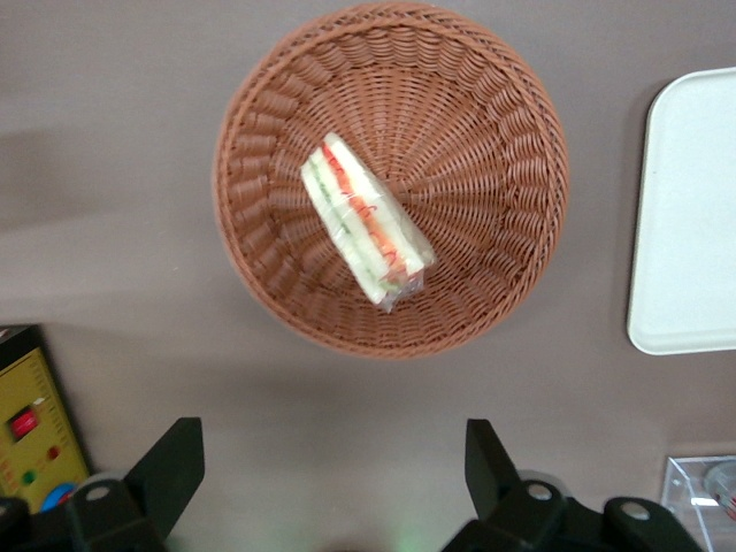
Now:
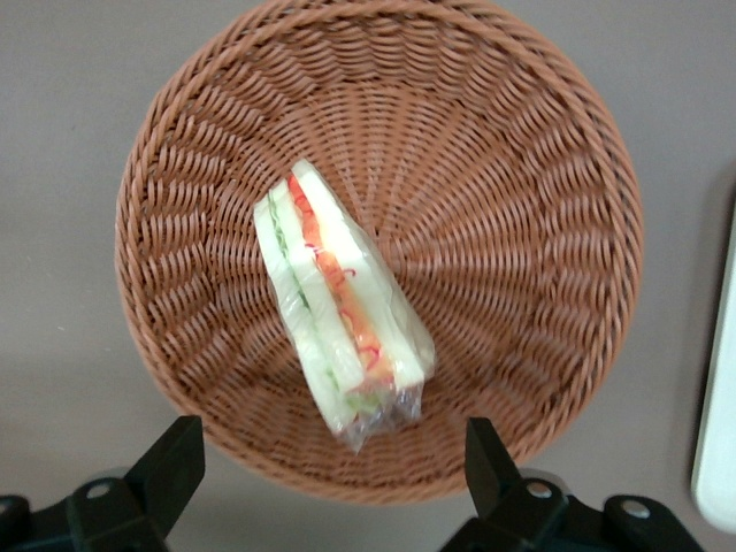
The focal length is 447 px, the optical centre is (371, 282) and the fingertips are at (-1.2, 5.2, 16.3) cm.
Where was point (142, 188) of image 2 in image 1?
[227, 166]
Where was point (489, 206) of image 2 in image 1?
[464, 147]
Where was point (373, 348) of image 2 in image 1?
[392, 252]
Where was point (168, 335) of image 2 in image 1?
[256, 262]
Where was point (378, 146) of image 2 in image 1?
[381, 114]
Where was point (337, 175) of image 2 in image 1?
[355, 139]
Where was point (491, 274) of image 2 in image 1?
[470, 195]
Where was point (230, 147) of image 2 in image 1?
[278, 127]
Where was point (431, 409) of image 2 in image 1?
[439, 295]
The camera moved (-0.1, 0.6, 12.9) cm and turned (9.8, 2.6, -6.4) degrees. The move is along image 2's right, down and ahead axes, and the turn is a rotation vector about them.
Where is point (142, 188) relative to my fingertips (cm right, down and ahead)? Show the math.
Match in image 1: (227, 166)
Lens distortion: small
With the camera's turn undone = (227, 166) rotated by (-9.8, -2.6, 6.4) degrees = (219, 228)
Parallax in x = 219 - 142 = 77 px
Pixels from centre = 219 - 371 = -152 px
Depth = (focal length * move right - pixels from centre * move ahead) / parallax = (447 * (-0.1) - (-152) * 12.9) / 77 = (-44.7 - (-1960.8)) / 77 = 1916.1 / 77 = 24.9 cm
Right of the camera ~ -12.9 cm
Down from the camera ~ -5.3 cm
Offset = (right, down, depth) - fingertips = (-12.9, -5.3, 24.9) - (-1.2, 5.2, 16.3) = (-11.7, -10.5, 8.6) cm
Between the fingers? no
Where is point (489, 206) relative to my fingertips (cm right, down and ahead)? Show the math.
Match in image 1: (464, 147)
Lens distortion: small
With the camera's turn undone = (464, 147) rotated by (-9.8, -2.6, 6.4) degrees = (450, 237)
Parallax in x = 450 - 489 = -39 px
Pixels from centre = 450 - 371 = 79 px
Depth = (focal length * move right - pixels from centre * move ahead) / parallax = (447 * (-0.1) - 79 * 12.9) / (-39) = (-44.7 - 1019.1) / (-39) = -1063.8 / (-39) = 27.3 cm
Right of the camera = (x - centre x) * depth / focal length = (489 - 371) * 27.3 / 447 = 7.2 cm
Down from the camera = (y - centre y) * depth / focal length = (206 - 282) * 27.3 / 447 = -4.6 cm
Offset = (right, down, depth) - fingertips = (7.2, -4.6, 27.3) - (-1.2, 5.2, 16.3) = (8.4, -9.8, 11.0) cm
Between the fingers? no
